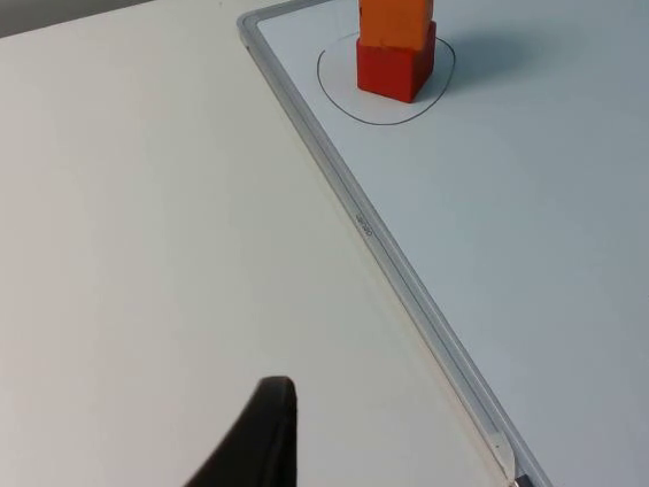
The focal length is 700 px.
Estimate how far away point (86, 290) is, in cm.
48.9
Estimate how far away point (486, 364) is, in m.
0.43
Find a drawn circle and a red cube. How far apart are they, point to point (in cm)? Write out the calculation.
Drawn circle: at (370, 108), depth ≈ 59.2 cm
Red cube: at (391, 72), depth ≈ 57.6 cm
Gap across the image ≈ 3.1 cm
Depth gap = 59.2 - 57.6 = 1.6 cm
Distance = √(gap across the image² + depth gap²) = √(3.1² + 1.6²) = 3.5 cm
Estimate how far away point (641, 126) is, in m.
0.56
